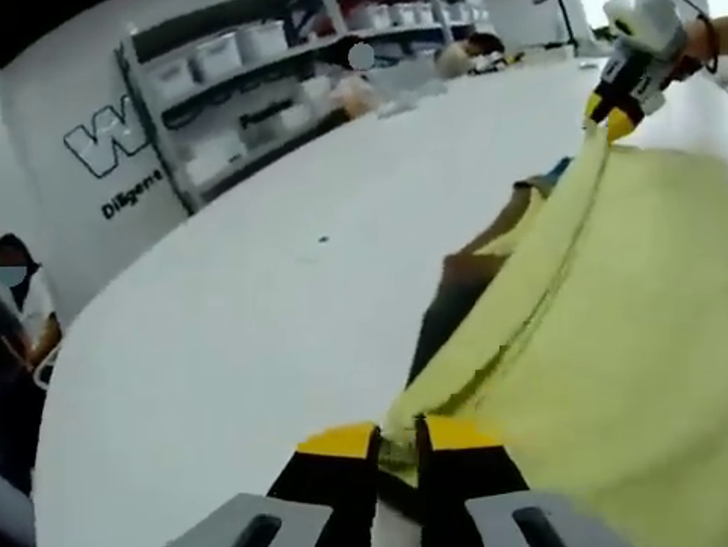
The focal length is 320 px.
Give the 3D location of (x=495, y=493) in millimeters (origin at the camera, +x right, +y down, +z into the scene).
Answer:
(31, 53, 59)

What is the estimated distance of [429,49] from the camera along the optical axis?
10.246 ft

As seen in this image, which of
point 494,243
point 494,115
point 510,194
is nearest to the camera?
point 494,243

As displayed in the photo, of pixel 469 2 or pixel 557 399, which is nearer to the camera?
pixel 557 399

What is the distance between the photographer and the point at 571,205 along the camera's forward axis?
0.634 ft

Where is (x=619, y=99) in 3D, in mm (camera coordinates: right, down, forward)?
(274, -191, 227)

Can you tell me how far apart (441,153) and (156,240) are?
2.257 m

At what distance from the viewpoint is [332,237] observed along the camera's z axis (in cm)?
31.5

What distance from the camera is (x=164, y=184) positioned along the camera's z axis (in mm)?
1953

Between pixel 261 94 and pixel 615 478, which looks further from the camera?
pixel 261 94

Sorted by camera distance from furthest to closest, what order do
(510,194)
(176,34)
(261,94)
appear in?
1. (261,94)
2. (176,34)
3. (510,194)

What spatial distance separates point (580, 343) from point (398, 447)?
0.306 feet

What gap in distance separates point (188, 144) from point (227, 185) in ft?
1.568

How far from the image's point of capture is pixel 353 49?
1.742 meters

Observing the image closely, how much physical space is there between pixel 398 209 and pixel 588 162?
0.190 meters

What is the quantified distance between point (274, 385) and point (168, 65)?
6.667 ft

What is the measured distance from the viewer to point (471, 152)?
0.378m

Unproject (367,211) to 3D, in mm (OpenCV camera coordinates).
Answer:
(3, -65, 334)

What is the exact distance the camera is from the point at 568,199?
0.198 m

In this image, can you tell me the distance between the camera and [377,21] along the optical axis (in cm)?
216.5

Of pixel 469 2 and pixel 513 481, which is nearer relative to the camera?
pixel 513 481

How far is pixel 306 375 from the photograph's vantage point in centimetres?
18.2

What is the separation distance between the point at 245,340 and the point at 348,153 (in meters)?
0.456
